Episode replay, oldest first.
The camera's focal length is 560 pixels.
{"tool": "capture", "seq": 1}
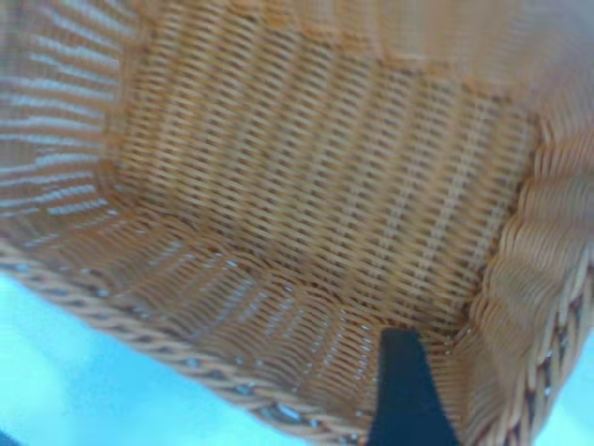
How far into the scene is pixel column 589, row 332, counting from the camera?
The distance between the lens and pixel column 589, row 332 is 19.2cm.
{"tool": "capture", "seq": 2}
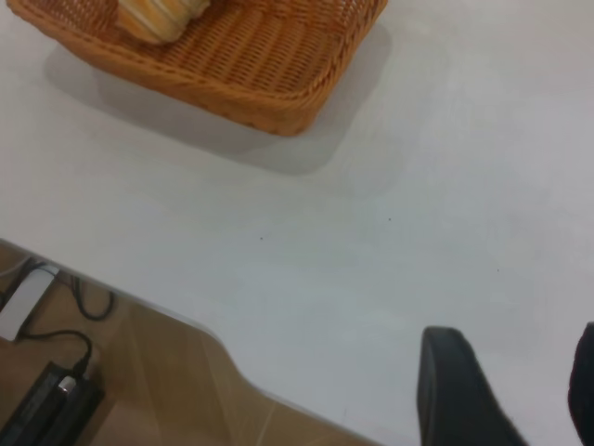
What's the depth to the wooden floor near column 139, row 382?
From the viewpoint of this photo, the wooden floor near column 139, row 382 is 119.1cm away.
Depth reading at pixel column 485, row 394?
The depth at pixel column 485, row 394 is 9.7cm.
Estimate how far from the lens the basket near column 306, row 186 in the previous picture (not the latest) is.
The range from the camera to the basket near column 306, row 186 in the previous picture (not the latest) is 30.4cm.
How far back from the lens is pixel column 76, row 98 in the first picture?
The depth of pixel column 76, row 98 in the first picture is 30.8cm.
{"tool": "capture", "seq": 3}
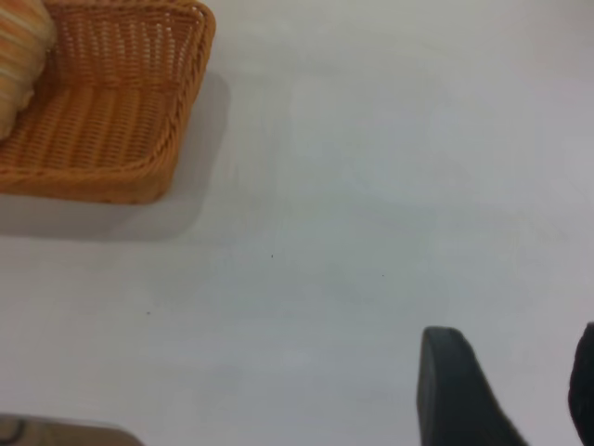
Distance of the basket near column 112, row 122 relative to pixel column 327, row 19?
The straight-line distance between pixel column 327, row 19 and the basket near column 112, row 122 is 25.0cm.
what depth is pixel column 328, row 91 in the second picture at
The distance between the camera and pixel column 328, row 91 in the second picture comes out to 41.0cm.
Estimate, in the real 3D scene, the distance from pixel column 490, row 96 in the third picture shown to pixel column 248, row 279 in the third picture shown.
The direct distance between pixel column 490, row 96 in the third picture shown and pixel column 248, row 279 in the third picture shown works out to 29.9cm.
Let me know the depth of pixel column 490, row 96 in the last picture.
The estimated depth of pixel column 490, row 96 in the last picture from the camera is 55.0cm.
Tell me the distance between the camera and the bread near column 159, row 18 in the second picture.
The distance from the camera to the bread near column 159, row 18 in the second picture is 50.1cm.
